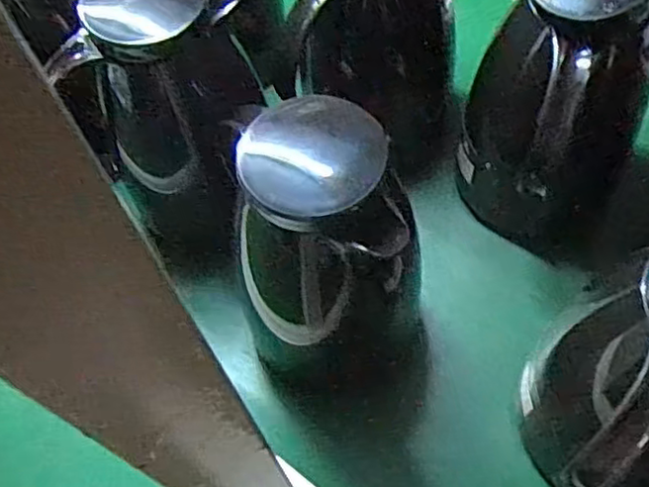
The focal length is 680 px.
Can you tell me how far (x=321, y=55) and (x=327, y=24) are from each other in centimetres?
2.5

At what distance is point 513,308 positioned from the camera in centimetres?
53.0

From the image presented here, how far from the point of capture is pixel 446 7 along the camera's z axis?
0.498 meters

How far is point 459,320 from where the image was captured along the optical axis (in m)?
0.523

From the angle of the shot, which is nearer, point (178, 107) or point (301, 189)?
point (301, 189)

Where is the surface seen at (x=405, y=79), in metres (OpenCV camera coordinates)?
(0.063, -0.127, 0.527)

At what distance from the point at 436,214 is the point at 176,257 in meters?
0.214

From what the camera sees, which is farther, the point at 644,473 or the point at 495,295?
the point at 495,295

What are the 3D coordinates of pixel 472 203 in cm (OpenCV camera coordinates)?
(12.1, -3.3, 55.6)

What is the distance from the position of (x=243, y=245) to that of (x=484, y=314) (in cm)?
22.1

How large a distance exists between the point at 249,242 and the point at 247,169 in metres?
0.065

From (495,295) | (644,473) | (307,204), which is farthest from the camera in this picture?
(495,295)

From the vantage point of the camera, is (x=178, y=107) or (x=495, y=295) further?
(x=495, y=295)

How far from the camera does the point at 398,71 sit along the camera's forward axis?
1.715 ft

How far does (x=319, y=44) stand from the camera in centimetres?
49.7

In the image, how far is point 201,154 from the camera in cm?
48.3

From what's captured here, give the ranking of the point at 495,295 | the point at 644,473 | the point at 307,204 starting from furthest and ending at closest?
the point at 495,295, the point at 644,473, the point at 307,204

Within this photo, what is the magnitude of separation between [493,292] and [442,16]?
21.4cm

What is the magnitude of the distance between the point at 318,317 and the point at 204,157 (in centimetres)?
14.6

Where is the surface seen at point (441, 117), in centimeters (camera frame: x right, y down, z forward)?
(9.4, -10.1, 54.2)

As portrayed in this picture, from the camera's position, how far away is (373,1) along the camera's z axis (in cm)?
48.5

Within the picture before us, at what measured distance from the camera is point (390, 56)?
1.690 ft

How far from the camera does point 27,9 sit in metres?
0.468
